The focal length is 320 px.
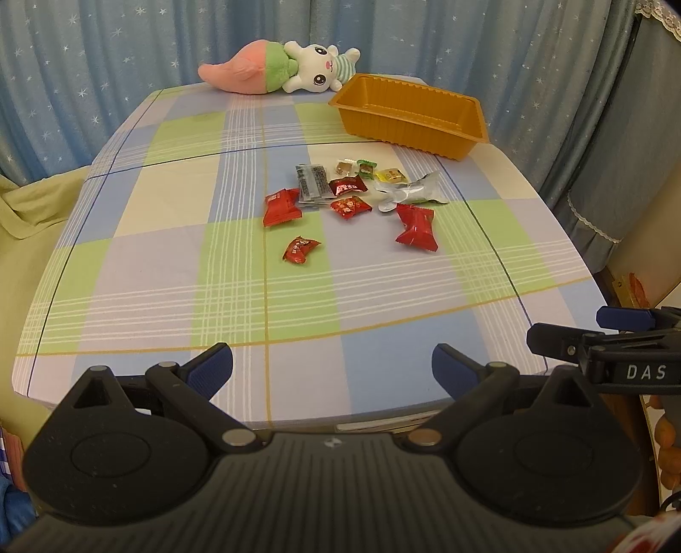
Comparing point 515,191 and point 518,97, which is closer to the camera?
point 515,191

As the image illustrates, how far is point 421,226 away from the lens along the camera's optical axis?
1.180 ft

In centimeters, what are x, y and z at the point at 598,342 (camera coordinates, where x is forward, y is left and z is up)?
(11.4, -13.3, -3.6)

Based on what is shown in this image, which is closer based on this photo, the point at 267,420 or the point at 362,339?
the point at 267,420

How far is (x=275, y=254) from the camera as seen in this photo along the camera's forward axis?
365 mm

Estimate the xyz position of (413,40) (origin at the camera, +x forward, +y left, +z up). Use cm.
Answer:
(74.3, -24.3, 68.6)

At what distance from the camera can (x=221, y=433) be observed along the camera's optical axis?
2.41 inches

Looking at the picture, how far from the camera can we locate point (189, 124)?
0.563m

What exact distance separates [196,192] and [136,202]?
10.2cm

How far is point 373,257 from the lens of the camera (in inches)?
14.47

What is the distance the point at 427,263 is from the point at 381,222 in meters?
0.083

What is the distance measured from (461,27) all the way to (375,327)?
3.394 ft

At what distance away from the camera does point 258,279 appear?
342 mm

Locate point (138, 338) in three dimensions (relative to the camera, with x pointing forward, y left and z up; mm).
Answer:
(286, 205, -72)

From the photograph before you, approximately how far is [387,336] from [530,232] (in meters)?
0.292

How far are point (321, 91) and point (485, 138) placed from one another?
403 millimetres

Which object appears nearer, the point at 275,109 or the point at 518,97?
the point at 275,109

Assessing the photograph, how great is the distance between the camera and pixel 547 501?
3.4 cm

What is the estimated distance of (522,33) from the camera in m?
0.719

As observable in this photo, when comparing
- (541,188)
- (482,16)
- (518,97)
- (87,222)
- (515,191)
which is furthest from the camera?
(541,188)

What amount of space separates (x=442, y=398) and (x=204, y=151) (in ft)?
1.697

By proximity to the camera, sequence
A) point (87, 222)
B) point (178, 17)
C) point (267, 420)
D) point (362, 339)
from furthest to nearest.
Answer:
point (178, 17) → point (87, 222) → point (362, 339) → point (267, 420)

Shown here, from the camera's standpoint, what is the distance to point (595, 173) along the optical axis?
0.951m
